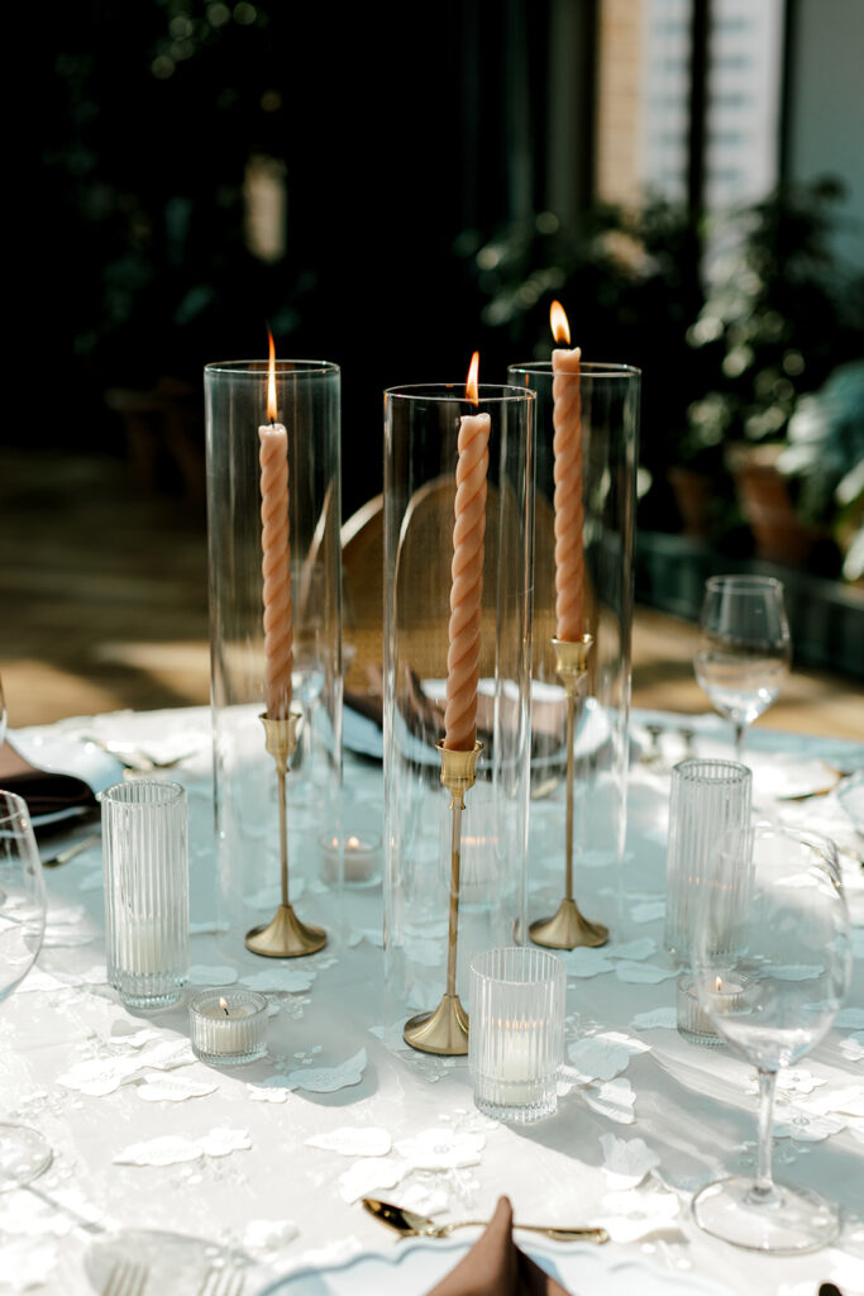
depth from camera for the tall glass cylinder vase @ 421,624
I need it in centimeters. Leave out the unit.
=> 146.8
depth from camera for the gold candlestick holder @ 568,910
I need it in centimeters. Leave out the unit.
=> 164.0
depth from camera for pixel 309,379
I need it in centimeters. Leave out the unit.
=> 160.8
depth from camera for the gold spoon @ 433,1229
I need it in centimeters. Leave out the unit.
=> 127.7
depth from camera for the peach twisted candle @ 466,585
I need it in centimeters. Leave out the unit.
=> 142.7
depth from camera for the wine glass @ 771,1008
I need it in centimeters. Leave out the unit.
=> 127.0
